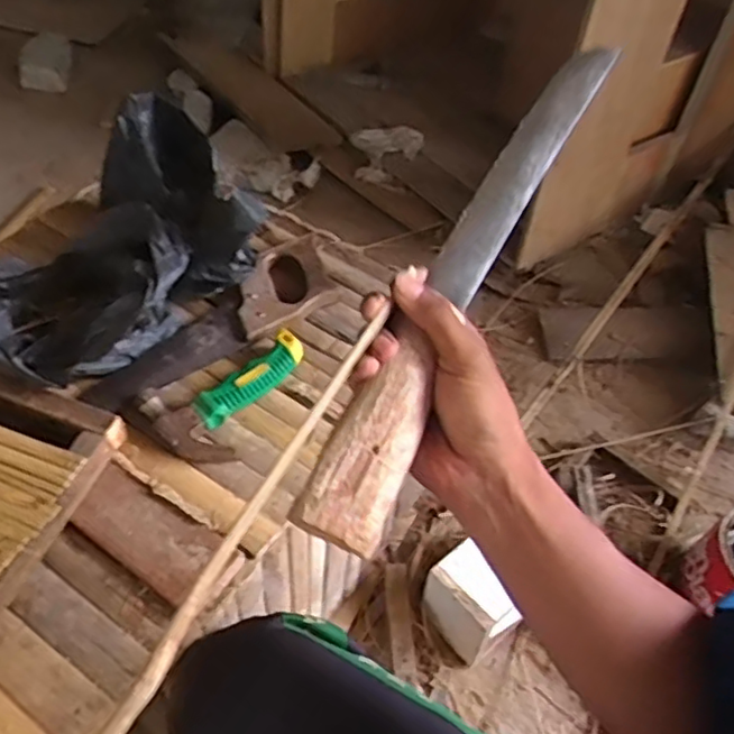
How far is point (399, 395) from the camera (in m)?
0.397
